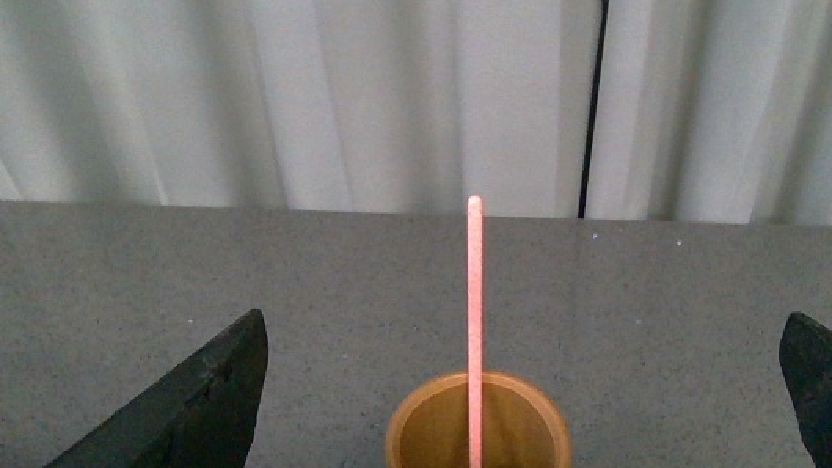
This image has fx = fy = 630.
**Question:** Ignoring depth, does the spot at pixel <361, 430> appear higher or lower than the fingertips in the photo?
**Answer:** lower

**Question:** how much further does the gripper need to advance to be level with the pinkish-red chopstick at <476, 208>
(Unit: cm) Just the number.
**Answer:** 17.3

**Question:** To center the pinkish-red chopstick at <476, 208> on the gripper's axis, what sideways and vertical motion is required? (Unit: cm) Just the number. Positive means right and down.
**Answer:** -0.1, 8.4

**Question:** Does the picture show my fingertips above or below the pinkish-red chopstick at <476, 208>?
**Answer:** below

